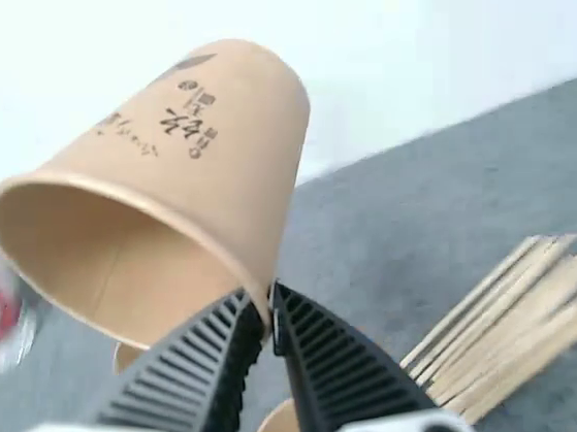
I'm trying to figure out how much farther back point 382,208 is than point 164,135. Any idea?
about 306 mm
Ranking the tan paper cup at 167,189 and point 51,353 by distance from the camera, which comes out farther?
point 51,353
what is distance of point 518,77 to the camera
about 510 mm
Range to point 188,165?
about 112 mm
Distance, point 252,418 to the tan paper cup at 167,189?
about 296 mm
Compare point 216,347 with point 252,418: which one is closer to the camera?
point 216,347
